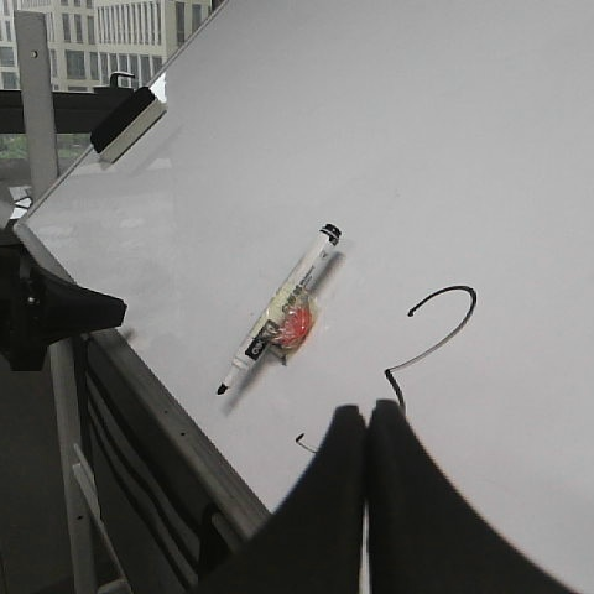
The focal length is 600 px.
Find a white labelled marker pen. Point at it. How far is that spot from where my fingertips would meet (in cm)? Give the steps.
Where the fingertips would meet: pixel (374, 448), depth ≈ 11.7 cm
White labelled marker pen: pixel (307, 271), depth ≈ 41.5 cm
Forward = object depth - fingertip depth = 41.5 - 11.7 = 29.8 cm
Right of the fingertips ≈ -4.4 cm
Down from the fingertips ≈ -4.0 cm
Distance = √(forward² + right² + down²) = √(29.8² + (-4.4)² + (-4.0)²) = 30.4 cm
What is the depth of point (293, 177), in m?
0.544
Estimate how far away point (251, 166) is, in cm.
60.2
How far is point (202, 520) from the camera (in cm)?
40.0
